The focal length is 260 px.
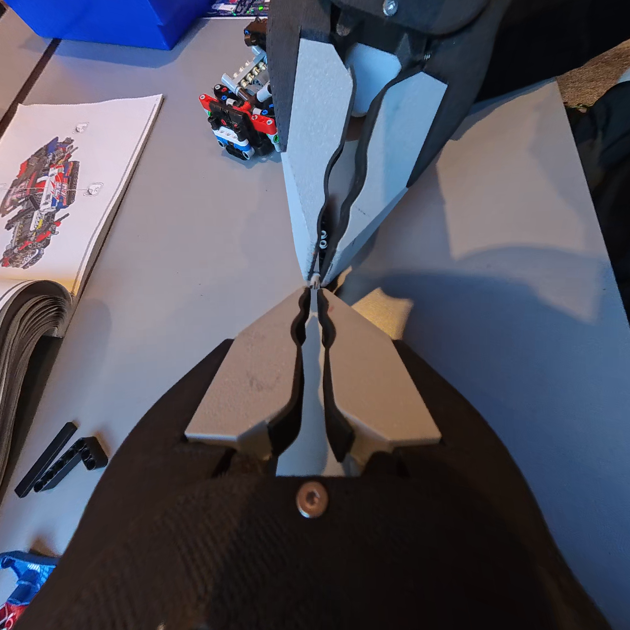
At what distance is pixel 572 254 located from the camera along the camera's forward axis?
0.16 metres

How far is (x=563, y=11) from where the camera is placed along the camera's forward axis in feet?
0.59

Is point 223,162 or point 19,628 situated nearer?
point 19,628

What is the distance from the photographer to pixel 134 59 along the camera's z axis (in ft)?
1.07

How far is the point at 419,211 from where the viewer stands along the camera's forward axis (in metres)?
0.19

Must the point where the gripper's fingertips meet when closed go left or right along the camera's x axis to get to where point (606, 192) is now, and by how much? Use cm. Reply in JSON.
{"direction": "right", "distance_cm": 25.0}

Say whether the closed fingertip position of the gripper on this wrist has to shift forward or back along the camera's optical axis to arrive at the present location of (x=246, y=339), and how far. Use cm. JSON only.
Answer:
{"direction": "back", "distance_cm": 5.7}

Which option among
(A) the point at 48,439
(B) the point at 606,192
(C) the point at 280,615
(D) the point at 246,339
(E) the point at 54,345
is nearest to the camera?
(C) the point at 280,615

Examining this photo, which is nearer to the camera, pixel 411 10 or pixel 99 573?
pixel 99 573

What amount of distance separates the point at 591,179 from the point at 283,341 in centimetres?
35.3

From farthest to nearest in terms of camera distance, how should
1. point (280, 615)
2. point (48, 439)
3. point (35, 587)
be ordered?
point (48, 439) → point (35, 587) → point (280, 615)

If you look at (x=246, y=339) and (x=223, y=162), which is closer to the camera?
(x=246, y=339)

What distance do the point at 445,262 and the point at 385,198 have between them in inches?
2.90

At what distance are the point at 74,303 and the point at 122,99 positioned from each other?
248mm

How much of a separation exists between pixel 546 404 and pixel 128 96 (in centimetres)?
47.6

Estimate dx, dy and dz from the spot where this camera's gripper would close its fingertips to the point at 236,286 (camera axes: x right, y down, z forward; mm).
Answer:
(-58, -6, 44)

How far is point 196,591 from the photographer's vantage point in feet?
0.13

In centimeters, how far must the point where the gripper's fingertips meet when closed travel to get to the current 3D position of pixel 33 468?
21.5

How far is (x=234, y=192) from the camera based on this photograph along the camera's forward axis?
22.7 cm

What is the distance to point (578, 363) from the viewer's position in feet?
0.47

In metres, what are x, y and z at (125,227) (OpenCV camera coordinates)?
(-0.168, -0.078, 0.235)

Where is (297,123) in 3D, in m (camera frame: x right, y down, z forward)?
(-0.008, -0.085, 0.117)

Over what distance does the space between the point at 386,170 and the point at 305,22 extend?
64 mm

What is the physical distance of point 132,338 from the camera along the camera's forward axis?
0.20 m

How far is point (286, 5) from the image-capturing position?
103 millimetres

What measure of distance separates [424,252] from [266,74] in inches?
7.71

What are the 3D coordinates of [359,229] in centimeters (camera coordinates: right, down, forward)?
(2.2, -4.3, 13.3)
